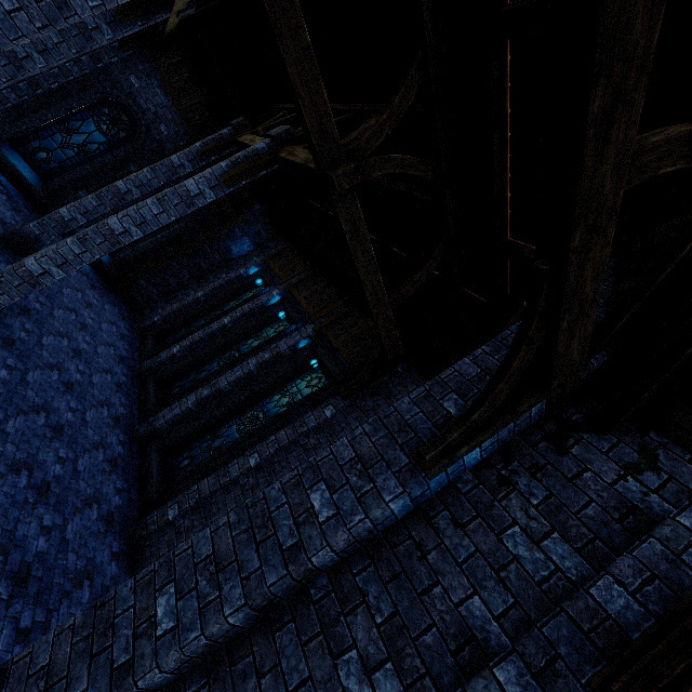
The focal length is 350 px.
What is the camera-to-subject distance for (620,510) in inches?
101

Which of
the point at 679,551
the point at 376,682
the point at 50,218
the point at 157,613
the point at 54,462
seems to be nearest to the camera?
the point at 679,551

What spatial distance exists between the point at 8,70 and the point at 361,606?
12175mm

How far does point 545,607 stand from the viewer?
2.33 meters

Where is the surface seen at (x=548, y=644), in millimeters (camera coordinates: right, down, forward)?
(1171, 1726, 1998)

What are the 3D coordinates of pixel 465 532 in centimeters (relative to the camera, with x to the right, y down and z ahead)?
(96, 150, 277)

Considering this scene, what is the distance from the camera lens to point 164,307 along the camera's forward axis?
47.5 ft

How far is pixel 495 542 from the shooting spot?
2.66 m

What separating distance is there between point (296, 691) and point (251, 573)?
2.65 feet

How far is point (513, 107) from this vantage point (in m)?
4.52

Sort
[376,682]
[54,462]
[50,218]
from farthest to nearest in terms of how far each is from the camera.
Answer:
[50,218]
[54,462]
[376,682]

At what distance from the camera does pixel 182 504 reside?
7.36 m

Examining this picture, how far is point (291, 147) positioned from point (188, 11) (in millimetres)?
5428

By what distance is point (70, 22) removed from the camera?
17.4ft

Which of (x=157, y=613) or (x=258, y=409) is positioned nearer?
(x=157, y=613)

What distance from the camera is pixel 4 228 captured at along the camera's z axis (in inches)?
373

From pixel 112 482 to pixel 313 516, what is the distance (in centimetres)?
700

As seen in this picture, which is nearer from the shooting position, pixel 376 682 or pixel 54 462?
pixel 376 682

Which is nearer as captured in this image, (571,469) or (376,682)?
(376,682)

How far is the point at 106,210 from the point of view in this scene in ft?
31.9

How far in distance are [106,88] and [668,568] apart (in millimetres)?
16291

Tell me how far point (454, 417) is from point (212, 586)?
2.48 m

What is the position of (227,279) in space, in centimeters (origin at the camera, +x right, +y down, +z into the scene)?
(-489, -275, 1430)
